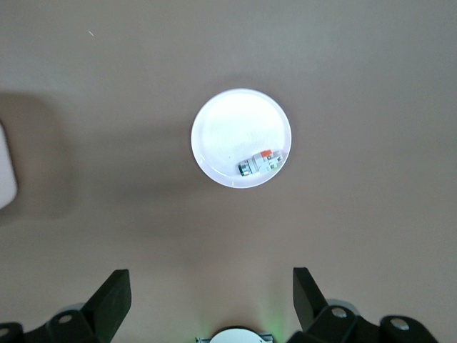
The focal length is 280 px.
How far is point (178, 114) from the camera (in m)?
0.515
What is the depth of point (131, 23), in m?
0.469
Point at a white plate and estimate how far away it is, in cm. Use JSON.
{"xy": [241, 123], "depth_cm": 51.1}
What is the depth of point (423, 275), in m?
0.615
